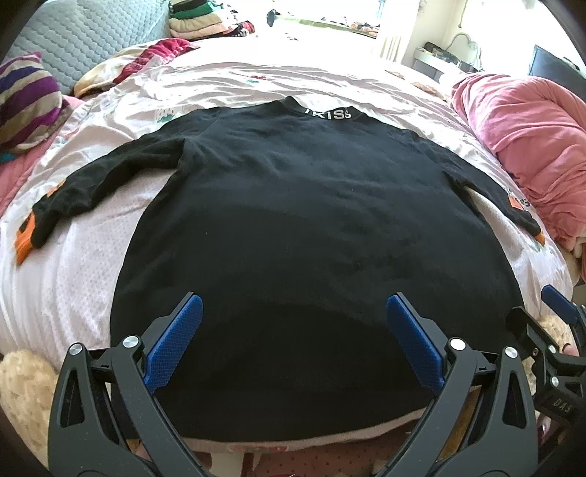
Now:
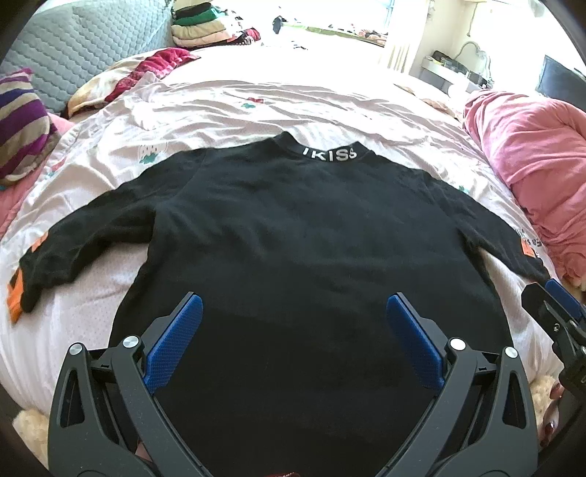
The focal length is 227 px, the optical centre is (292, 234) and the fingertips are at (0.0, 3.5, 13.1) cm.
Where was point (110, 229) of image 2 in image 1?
[139, 155]
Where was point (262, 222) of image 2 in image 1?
[275, 154]
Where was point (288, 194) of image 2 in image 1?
[294, 138]
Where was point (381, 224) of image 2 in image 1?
[375, 161]
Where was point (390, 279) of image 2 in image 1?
[387, 195]
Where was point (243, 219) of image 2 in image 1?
[258, 151]
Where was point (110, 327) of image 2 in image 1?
[130, 237]
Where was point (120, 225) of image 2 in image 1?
[148, 153]
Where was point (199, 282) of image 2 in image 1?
[223, 190]
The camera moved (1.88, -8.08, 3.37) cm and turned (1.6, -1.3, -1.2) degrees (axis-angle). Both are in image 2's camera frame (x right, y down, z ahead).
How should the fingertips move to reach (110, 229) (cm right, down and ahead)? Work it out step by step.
Same point in image 1: (139, 155)
Lens distortion: too large to triangulate
Estimated depth ~ 17.5 cm
Right of the camera ~ -18.5 cm
Down from the camera ~ -0.5 cm
From the fingertips = (right, down, depth) - fingertips = (-18.5, -0.5, 17.5) - (0.0, 3.5, 13.1) = (-18.5, -4.0, 4.4) cm
Between the fingers? no
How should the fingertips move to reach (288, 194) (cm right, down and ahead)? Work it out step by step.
Same point in image 1: (294, 138)
Lens distortion: too large to triangulate
Estimated depth ~ 27.9 cm
Right of the camera = (x - centre x) * depth / focal length = (288 - 292) * 27.9 / 227 = -0.5 cm
Down from the camera = (y - centre y) * depth / focal length = (194 - 234) * 27.9 / 227 = -4.9 cm
From the fingertips = (right, down, depth) - fingertips = (-0.5, -4.9, 27.9) - (0.0, 3.5, 13.1) = (-0.5, -8.4, 14.8) cm
Between the fingers? no
